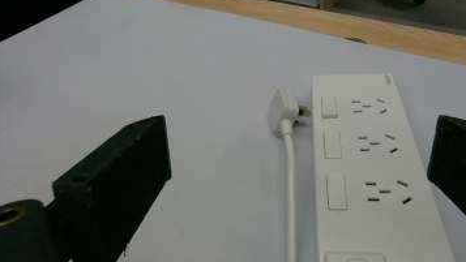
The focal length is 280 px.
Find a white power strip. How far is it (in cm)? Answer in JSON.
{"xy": [379, 222], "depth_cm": 19.7}
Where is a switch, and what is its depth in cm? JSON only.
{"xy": [334, 177], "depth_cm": 22.3}
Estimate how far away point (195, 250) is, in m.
0.22
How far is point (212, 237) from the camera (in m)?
0.22
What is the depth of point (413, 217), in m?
0.20
